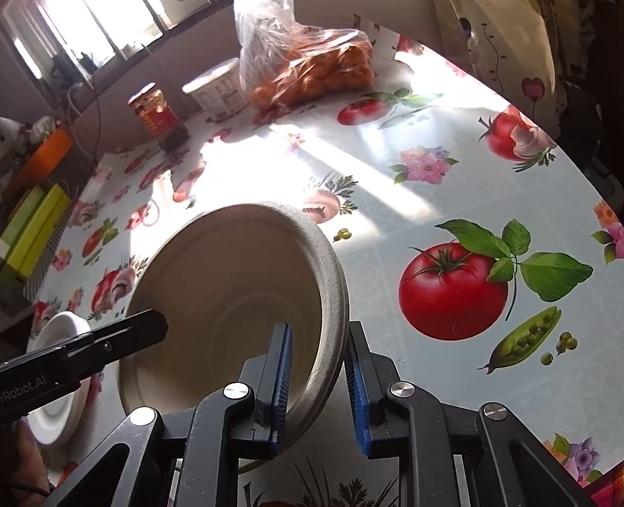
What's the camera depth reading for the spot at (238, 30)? 377 millimetres
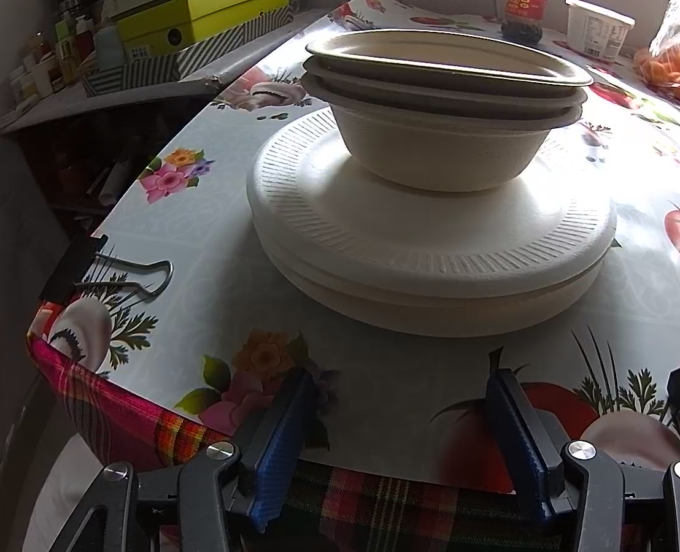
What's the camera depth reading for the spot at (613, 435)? 98 millimetres
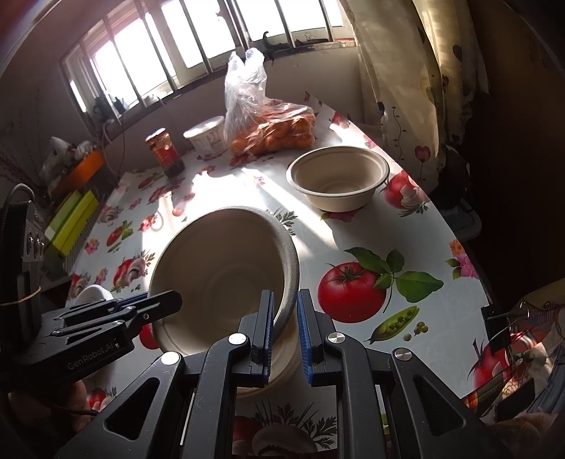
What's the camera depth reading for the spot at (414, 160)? 439 millimetres
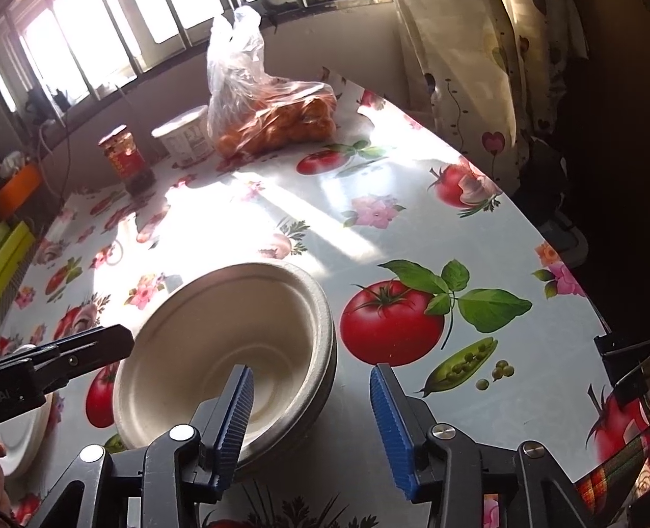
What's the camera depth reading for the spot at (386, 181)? 322 millimetres
